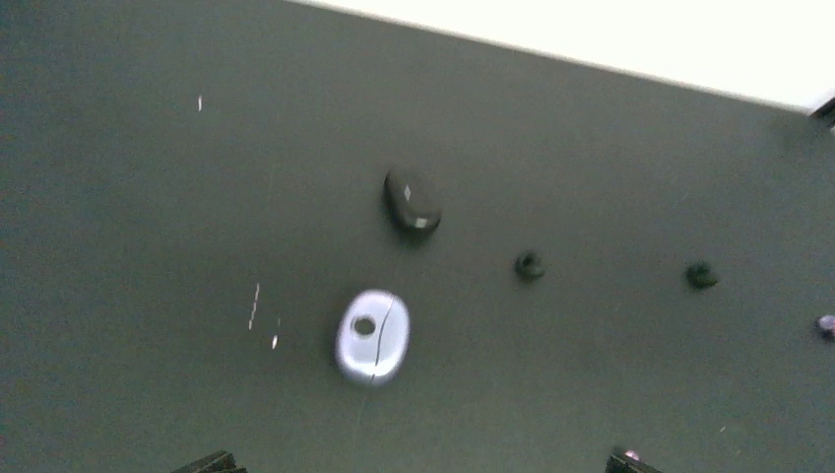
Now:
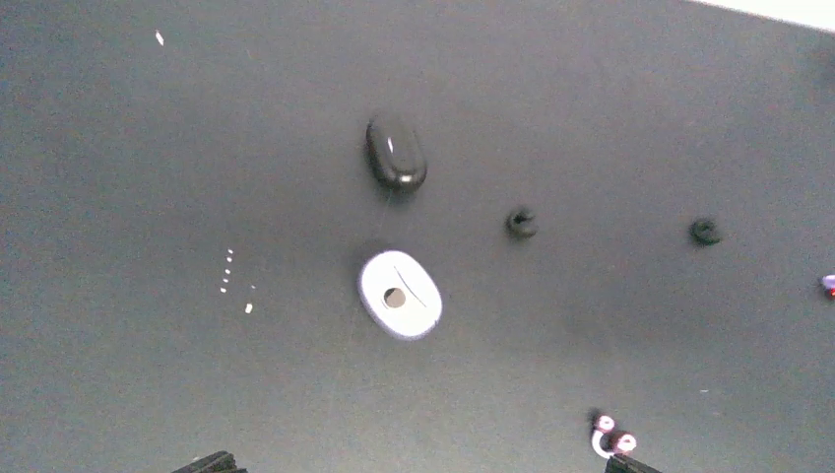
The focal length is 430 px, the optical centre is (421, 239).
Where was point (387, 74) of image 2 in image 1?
[400, 136]
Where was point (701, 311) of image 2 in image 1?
[707, 350]
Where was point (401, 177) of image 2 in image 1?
[417, 221]
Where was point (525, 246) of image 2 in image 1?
[534, 287]
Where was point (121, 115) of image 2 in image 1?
[162, 166]
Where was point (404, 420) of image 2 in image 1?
[427, 455]
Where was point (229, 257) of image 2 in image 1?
[256, 294]
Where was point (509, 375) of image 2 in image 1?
[529, 411]
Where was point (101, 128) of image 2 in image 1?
[144, 177]
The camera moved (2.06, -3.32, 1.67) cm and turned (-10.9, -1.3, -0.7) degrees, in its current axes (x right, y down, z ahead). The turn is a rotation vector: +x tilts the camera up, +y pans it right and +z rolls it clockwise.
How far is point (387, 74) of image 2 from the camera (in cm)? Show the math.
In image 1: (400, 136)
Lens distortion: small
Corrected for the turn = (400, 136) rotated by (10.9, 1.3, 0.7) degrees = (411, 44)
Parallax in y = 44 - 74 = -30 px
Pixels from centre = 44 - 239 = -195 px
Depth = (focal length * move down - pixels from centre * move ahead) / parallax = (430 * (-3.32) - (-195) * 1.67) / (-30) = (-1427.6 - (-325.65)) / (-30) = -1101.95 / (-30) = 36.7 cm
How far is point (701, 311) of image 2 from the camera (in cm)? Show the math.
In image 1: (707, 350)
Lens distortion: small
Corrected for the turn = (707, 350) rotated by (10.9, 1.3, 0.7) degrees = (711, 270)
Parallax in y = 270 - 311 = -41 px
Pixels from centre = 270 - 239 = 31 px
Depth = (focal length * move down - pixels from centre * move ahead) / parallax = (430 * (-3.32) - 31 * 1.67) / (-41) = (-1427.6 - 51.77) / (-41) = -1479.37 / (-41) = 36.1 cm
